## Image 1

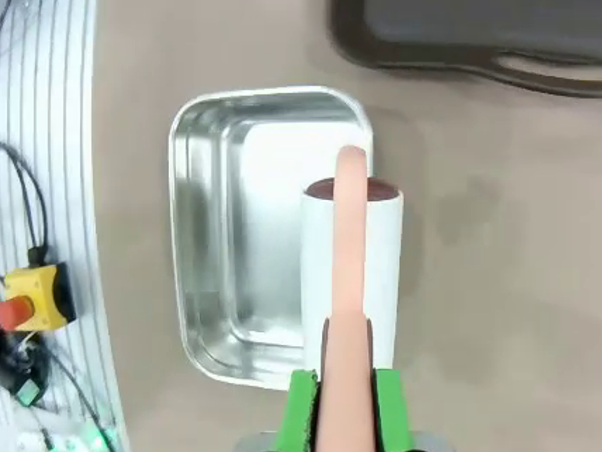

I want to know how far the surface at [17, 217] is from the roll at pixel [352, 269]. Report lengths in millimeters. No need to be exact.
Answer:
630 mm.
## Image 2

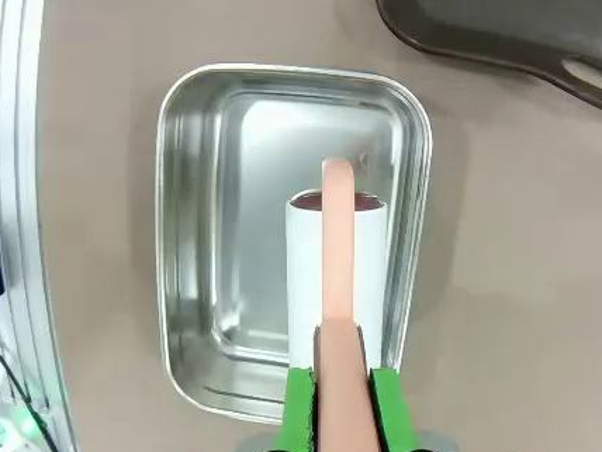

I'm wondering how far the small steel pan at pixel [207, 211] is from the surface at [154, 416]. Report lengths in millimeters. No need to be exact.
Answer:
165 mm.
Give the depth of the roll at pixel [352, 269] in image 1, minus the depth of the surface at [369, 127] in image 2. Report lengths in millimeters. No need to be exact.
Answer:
-101 mm.
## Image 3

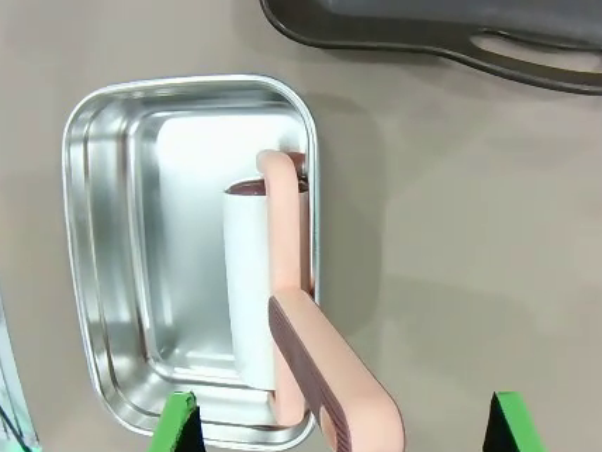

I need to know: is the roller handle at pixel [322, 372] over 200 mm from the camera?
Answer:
No.
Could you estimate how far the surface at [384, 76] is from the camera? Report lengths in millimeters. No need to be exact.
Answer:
254 mm.
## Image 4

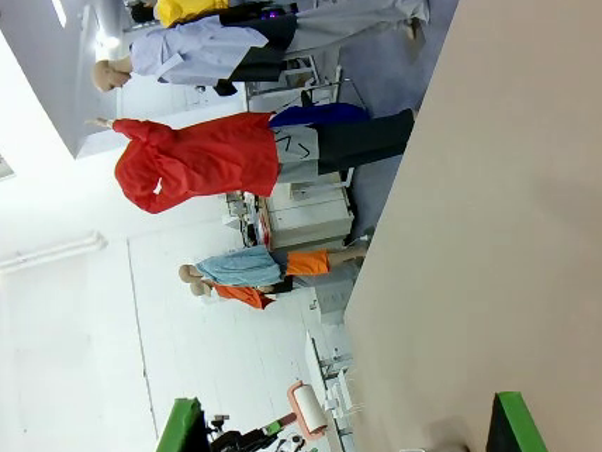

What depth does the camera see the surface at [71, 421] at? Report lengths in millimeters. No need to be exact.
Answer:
4247 mm.
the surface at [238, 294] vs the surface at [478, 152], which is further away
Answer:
The surface at [238, 294].
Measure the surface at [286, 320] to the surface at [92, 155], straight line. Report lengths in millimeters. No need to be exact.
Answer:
2422 mm.
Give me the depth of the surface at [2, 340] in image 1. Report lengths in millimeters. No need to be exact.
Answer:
685 mm.
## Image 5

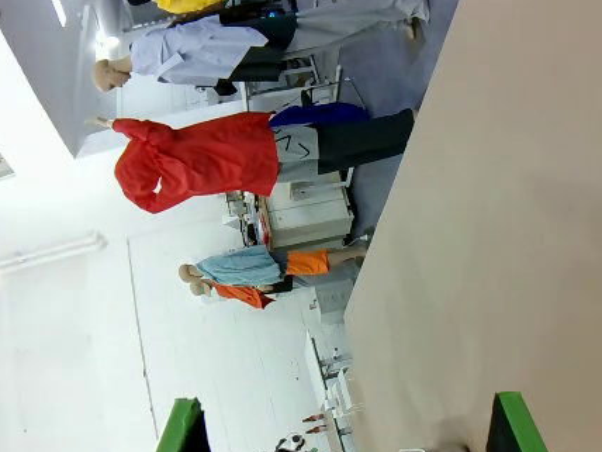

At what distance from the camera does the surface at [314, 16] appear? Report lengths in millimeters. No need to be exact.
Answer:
2169 mm.
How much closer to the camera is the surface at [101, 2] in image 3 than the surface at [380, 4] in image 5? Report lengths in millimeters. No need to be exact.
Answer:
1954 mm.
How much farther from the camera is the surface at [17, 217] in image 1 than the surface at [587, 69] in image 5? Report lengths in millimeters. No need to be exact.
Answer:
375 mm.
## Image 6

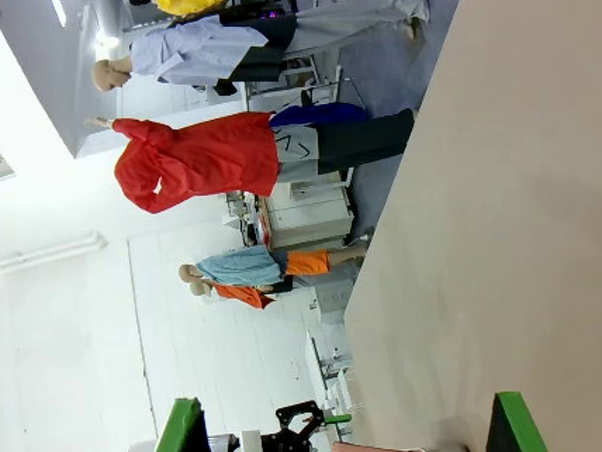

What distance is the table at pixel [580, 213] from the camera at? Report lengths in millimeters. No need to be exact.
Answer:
304 mm.
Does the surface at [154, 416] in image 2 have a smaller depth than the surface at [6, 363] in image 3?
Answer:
Yes.
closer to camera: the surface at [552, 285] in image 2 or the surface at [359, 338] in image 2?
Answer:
The surface at [359, 338] in image 2.
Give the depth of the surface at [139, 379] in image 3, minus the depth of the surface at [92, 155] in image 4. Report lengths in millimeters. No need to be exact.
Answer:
-3610 mm.
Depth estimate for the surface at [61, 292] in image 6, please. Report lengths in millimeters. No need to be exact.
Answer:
4752 mm.
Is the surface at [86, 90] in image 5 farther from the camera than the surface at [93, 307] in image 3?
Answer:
Yes.
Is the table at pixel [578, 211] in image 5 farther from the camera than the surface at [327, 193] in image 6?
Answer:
No.
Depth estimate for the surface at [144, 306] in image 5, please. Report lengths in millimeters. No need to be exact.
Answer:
4839 mm.
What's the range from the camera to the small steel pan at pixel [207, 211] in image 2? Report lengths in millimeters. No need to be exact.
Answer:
295 mm.
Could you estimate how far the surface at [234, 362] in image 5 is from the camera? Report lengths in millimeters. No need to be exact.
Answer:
4766 mm.
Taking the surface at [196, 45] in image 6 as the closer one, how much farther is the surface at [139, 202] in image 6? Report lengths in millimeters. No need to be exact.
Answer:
420 mm.
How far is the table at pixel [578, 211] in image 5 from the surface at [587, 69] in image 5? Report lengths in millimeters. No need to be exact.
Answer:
95 mm.
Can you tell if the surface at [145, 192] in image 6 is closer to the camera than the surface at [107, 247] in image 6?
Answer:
Yes.
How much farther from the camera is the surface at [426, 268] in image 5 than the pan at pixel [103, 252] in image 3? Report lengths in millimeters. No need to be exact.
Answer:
353 mm.
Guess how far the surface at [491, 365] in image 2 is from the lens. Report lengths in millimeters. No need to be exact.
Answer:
296 mm.
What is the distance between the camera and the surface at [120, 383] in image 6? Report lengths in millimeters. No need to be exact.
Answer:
4492 mm.
